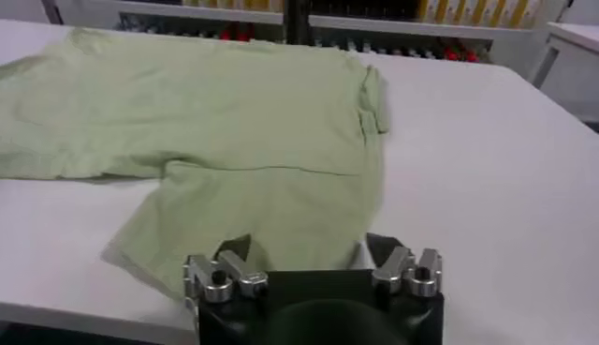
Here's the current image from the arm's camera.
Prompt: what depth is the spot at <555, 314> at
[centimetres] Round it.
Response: 23

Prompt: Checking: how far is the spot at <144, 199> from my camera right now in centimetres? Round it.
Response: 28

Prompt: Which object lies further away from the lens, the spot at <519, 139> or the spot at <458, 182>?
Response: spot at <519, 139>

